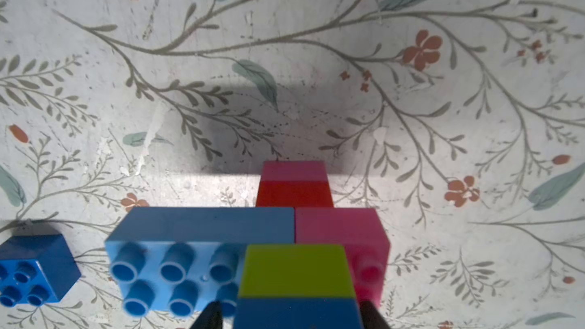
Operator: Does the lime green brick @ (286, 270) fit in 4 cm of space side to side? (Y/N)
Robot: Y
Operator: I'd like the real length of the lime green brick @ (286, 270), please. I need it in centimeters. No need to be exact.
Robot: 3 cm
